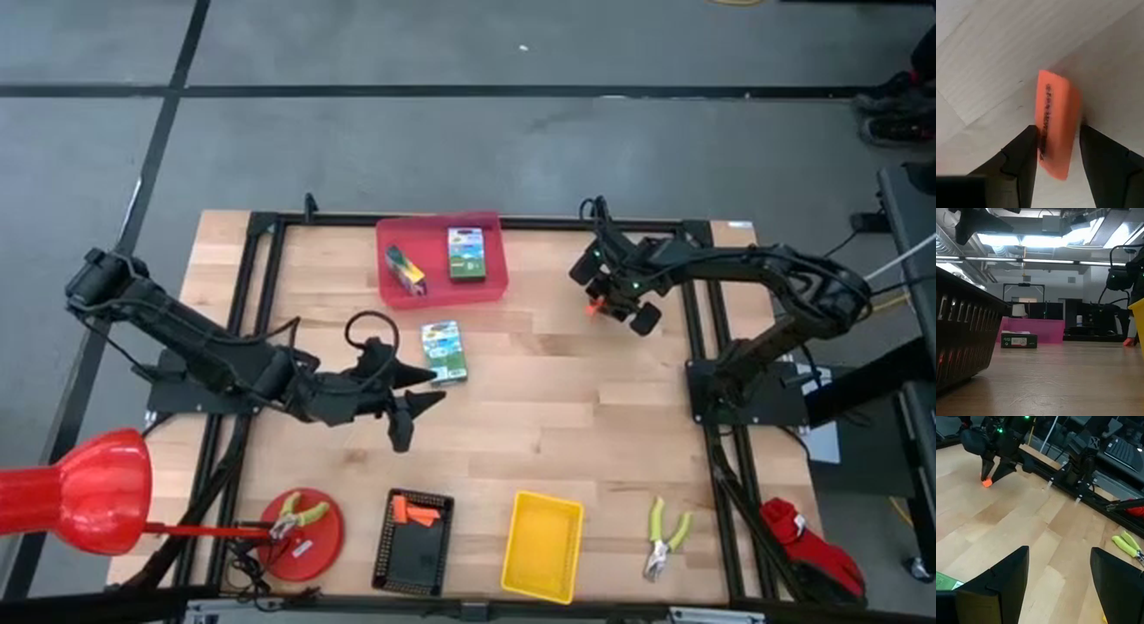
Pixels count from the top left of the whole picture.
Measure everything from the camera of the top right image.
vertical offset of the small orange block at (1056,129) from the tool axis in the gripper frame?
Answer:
0.8 cm up.
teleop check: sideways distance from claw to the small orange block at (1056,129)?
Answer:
0.4 cm to the left.
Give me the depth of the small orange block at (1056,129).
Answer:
~9.7 cm.
